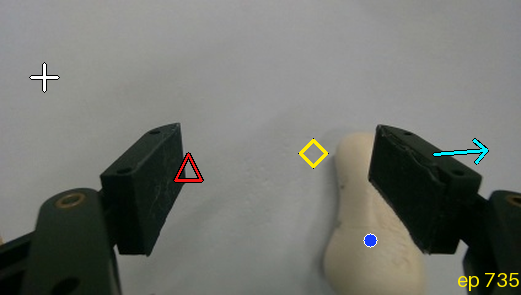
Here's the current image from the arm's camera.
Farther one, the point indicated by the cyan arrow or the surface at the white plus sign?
the point indicated by the cyan arrow

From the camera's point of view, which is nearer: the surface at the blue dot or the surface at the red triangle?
the surface at the blue dot

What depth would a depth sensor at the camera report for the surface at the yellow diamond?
about 17.4 centimeters

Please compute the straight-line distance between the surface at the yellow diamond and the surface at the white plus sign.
about 17.7 centimeters

